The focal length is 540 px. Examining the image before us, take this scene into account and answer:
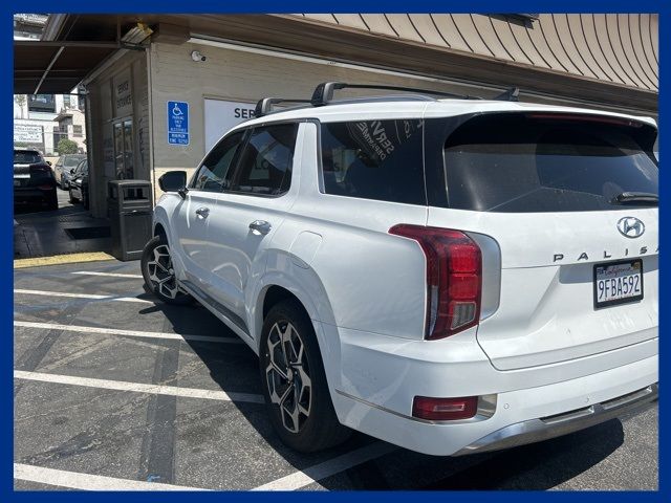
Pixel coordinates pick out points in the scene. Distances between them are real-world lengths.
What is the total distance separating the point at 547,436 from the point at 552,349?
380mm

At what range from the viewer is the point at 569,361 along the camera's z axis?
2402 mm

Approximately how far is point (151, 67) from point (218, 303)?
6.08 meters

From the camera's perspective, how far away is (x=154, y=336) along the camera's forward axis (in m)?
5.12

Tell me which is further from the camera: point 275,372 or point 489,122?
point 275,372

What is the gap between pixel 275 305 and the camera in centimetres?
322

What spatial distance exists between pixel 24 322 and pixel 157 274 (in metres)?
1.39

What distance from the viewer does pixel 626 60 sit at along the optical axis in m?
15.8

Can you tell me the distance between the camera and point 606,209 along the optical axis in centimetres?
254

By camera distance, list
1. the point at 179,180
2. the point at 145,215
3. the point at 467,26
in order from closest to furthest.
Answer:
the point at 179,180, the point at 145,215, the point at 467,26

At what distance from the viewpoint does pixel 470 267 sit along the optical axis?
7.25ft

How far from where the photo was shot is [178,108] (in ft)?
30.2

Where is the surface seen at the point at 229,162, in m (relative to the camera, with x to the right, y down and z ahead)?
(-0.85, -0.71, 4.33)

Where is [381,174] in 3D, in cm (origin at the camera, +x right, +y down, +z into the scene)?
(22, -37, 264)

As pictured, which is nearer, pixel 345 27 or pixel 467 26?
pixel 345 27

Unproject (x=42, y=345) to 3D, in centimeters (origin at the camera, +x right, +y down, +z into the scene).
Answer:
(-265, 85, 493)

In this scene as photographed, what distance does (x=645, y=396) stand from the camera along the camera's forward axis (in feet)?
8.89

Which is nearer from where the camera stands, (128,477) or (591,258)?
(591,258)

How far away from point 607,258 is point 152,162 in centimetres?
807

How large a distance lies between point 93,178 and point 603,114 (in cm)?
1335

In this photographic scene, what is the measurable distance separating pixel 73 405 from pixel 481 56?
422 inches

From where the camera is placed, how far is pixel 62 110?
237ft

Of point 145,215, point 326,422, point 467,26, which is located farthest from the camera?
point 467,26
